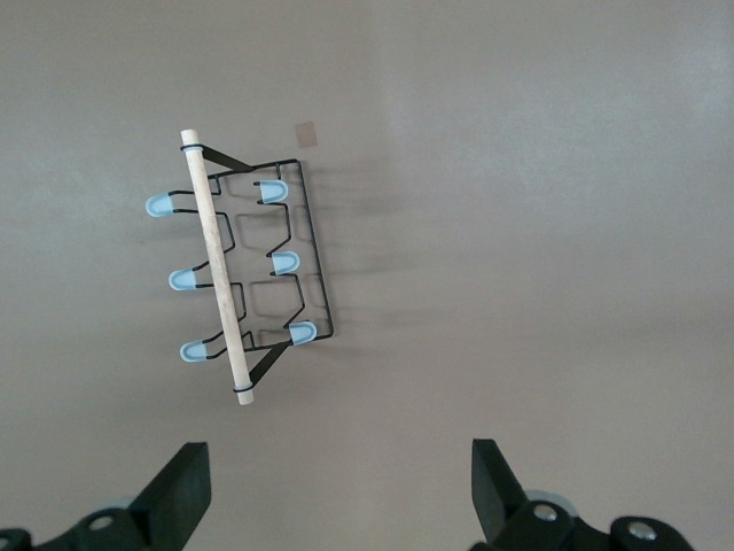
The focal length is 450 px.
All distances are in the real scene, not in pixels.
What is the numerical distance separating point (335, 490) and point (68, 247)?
0.483m

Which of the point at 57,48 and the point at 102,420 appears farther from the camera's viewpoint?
the point at 102,420

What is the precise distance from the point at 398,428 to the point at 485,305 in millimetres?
202

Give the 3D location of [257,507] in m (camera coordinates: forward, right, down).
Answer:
(0.620, -0.159, 0.319)

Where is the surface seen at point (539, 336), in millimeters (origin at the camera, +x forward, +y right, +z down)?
(574, 219, 73)

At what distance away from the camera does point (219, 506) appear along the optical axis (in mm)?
621

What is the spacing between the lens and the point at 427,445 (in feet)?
1.967

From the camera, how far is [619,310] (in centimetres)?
56.6

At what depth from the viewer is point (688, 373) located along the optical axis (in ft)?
1.885

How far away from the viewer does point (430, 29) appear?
52.7 cm

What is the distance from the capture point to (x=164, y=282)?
579 millimetres

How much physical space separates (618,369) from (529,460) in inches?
6.70

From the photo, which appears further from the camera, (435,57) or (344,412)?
(344,412)

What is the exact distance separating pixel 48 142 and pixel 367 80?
0.410 metres

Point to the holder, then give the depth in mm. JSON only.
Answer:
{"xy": [218, 271], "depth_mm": 399}

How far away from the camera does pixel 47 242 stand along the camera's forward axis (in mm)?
576

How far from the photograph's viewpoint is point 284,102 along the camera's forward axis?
0.543 m
